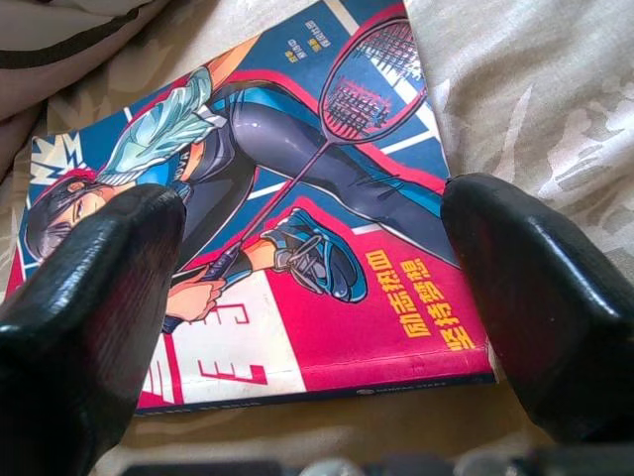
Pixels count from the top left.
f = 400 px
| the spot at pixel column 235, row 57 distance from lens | 0.179 meters |
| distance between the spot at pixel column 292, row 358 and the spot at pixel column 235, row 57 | 0.136 meters |
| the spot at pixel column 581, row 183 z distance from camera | 0.102 meters |
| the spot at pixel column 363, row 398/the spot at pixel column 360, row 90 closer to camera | The spot at pixel column 363, row 398 |
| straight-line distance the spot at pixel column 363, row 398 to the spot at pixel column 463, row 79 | 0.104 meters |
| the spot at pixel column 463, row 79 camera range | 0.130 meters |
